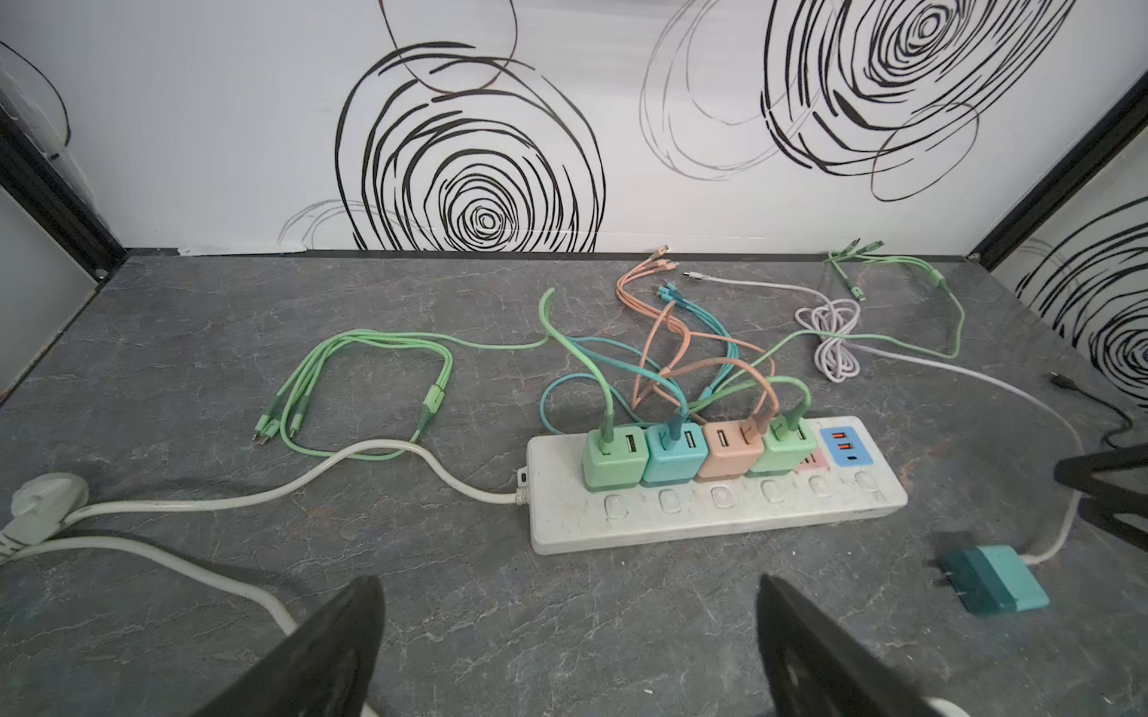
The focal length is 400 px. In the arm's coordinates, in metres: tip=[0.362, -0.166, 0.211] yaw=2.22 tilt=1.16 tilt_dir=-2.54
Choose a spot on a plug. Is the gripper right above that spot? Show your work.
Plug: at (990, 576)
Going straight down, the gripper lands at: (534, 675)
Offset right in the picture ≈ 0.330 m
Offset up in the picture ≈ 0.051 m
Picture right, in the arm's axes = (cos(yaw), sin(yaw)) = (cos(2.22), sin(2.22)) = (-0.605, 0.797)
Picture up, in the arm's axes = (-sin(yaw), cos(yaw)) = (-0.797, -0.605)
Move = offset right × picture right + offset up × picture up = 0.330 × (-0.605, 0.797) + 0.051 × (-0.797, -0.605) = (-0.240, 0.232) m
Target = tip + move = (0.362, -0.166) + (-0.240, 0.232) = (0.122, 0.066) m
Length of the move = √((-0.240)² + 0.232²) = 0.334 m
Lined up (within 0.02 m)? 0.334 ≥ 0.02, so no
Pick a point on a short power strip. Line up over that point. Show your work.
Short power strip: at (827, 491)
Going straight down, the gripper lands at: (534, 675)
Offset right in the picture ≈ 0.223 m
Offset up in the picture ≈ 0.106 m
Picture right, in the arm's axes = (cos(yaw), sin(yaw)) = (cos(2.22), sin(2.22)) = (-0.605, 0.797)
Picture up, in the arm's axes = (-sin(yaw), cos(yaw)) = (-0.797, -0.605)
Move = offset right × picture right + offset up × picture up = 0.223 × (-0.605, 0.797) + 0.106 × (-0.797, -0.605) = (-0.219, 0.114) m
Target = tip + move = (0.362, -0.166) + (-0.219, 0.114) = (0.143, -0.052) m
Length of the move = √((-0.219)² + 0.114²) = 0.247 m
Lined up before moving (within 0.02 m)? 0.247 ≥ 0.02, so no
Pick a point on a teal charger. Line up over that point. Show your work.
Teal charger: at (675, 456)
Going straight down, the gripper lands at: (534, 675)
Offset right in the picture ≈ 0.088 m
Offset up in the picture ≈ 0.106 m
Picture right, in the arm's axes = (cos(yaw), sin(yaw)) = (cos(2.22), sin(2.22)) = (-0.605, 0.797)
Picture up, in the arm's axes = (-sin(yaw), cos(yaw)) = (-0.797, -0.605)
Move = offset right × picture right + offset up × picture up = 0.088 × (-0.605, 0.797) + 0.106 × (-0.797, -0.605) = (-0.138, 0.006) m
Target = tip + move = (0.362, -0.166) + (-0.138, 0.006) = (0.224, -0.160) m
Length of the move = √((-0.138)² + 0.006²) = 0.138 m
Lined up before moving (within 0.02 m)? 0.138 ≥ 0.02, so no
